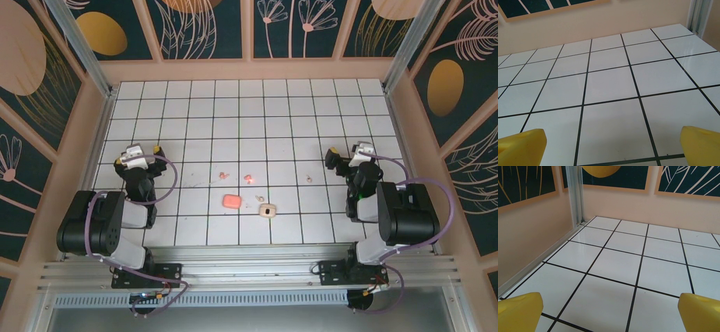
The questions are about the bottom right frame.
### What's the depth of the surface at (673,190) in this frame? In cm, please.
41.3

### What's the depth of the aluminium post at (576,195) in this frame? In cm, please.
49.2

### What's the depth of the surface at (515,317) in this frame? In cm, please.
6.3

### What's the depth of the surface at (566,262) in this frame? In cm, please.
30.2

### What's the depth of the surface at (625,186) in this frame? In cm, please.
45.0

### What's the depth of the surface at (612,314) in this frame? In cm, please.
20.5

